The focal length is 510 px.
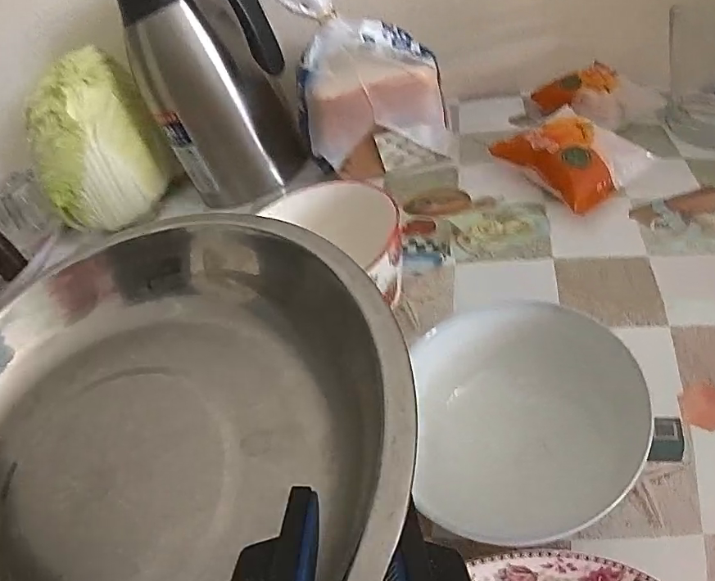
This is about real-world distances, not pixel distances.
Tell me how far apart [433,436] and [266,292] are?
100 mm

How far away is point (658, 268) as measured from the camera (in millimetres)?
284

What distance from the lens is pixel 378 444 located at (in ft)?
0.41

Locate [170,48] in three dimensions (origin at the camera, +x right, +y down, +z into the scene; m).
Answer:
(-0.163, -0.225, 0.395)

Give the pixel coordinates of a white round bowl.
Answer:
[531, 416]

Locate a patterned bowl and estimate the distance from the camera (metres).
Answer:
(358, 221), 0.327 metres

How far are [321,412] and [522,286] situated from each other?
193mm

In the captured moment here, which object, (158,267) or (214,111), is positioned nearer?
(158,267)

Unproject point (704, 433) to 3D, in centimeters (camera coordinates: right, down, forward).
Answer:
(17.8, 6.4, 20.3)

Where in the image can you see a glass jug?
(711, 72)

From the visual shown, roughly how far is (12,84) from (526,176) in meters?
0.69

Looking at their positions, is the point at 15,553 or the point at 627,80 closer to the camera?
the point at 15,553

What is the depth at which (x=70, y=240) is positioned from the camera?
58.6 centimetres

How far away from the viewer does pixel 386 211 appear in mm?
304

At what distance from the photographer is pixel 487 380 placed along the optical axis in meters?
0.23

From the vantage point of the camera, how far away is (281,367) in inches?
6.92

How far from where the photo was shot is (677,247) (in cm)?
29.1

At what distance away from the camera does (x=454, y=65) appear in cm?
49.9

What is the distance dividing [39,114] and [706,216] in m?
0.60

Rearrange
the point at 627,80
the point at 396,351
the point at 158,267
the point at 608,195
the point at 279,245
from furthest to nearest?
the point at 627,80
the point at 608,195
the point at 158,267
the point at 279,245
the point at 396,351
